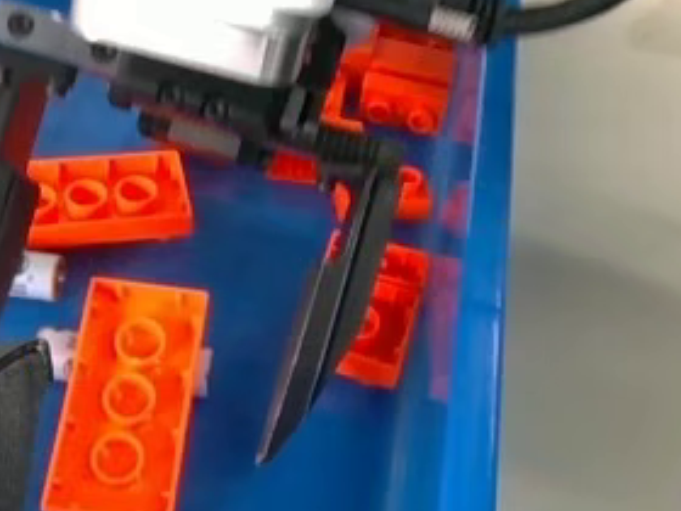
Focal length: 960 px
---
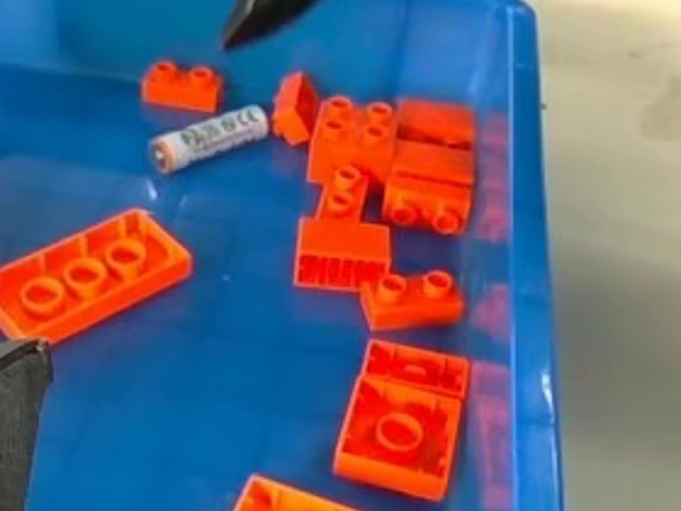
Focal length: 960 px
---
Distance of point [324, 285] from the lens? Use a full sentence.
The distance from the camera to point [324, 285] is 30.1 cm.

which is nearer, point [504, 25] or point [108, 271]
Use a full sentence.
In the depth comparison of point [504, 25] and point [108, 271], the closer one is point [108, 271].

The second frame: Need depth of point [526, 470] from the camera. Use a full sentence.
Seen from the camera, point [526, 470] lies at a depth of 19.2 cm.

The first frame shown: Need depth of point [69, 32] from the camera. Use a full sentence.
Point [69, 32] is at a depth of 20.4 cm.

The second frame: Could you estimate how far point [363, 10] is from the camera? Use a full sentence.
Seen from the camera, point [363, 10] lies at a depth of 36.5 cm.

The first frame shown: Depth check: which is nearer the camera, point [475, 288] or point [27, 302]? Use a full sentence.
The nearer to the camera, of point [475, 288] and point [27, 302], is point [475, 288].

